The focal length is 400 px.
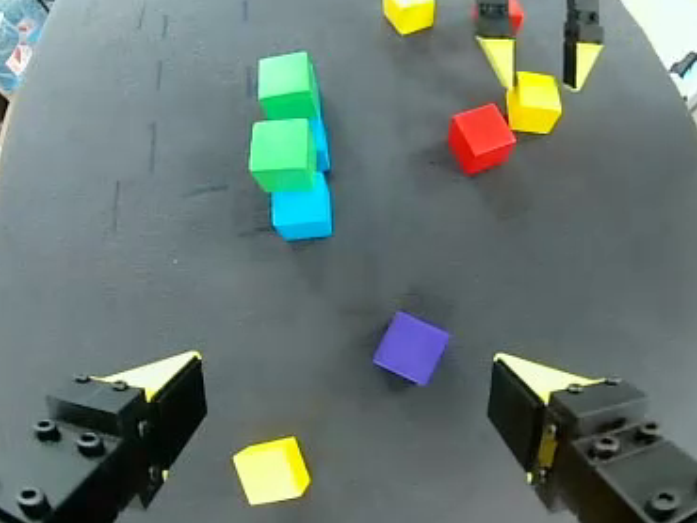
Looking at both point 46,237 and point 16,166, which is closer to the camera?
point 46,237

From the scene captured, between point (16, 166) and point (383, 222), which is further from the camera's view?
point (16, 166)

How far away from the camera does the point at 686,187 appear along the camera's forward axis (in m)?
0.228

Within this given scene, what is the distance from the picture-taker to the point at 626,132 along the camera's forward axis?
9.54 inches

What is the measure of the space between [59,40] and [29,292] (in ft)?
1.013

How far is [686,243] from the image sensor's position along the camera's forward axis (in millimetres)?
219

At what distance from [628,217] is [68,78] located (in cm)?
52.2

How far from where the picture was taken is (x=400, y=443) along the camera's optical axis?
214 millimetres

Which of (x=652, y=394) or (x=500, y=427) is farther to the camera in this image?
(x=652, y=394)

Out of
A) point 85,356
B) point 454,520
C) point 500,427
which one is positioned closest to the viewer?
point 500,427

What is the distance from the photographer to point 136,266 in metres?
0.251

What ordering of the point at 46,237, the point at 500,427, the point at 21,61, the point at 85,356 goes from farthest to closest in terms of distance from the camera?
the point at 21,61, the point at 46,237, the point at 85,356, the point at 500,427

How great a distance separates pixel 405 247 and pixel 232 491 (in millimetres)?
191

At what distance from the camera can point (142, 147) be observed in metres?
0.273

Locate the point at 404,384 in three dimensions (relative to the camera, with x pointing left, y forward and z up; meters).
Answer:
(-0.032, 0.221, -0.072)

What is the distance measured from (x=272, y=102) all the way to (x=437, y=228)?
0.125 m

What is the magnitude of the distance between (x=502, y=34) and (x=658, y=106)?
0.585ft

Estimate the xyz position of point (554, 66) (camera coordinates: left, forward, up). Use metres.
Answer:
(-0.168, 0.259, 0.152)

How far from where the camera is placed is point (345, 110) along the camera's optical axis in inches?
10.38

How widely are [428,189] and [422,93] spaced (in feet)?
0.248

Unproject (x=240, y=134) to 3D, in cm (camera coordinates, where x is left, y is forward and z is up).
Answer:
(7.8, 26.7, 9.0)

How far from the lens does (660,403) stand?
0.198 metres

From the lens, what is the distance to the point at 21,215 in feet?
0.891
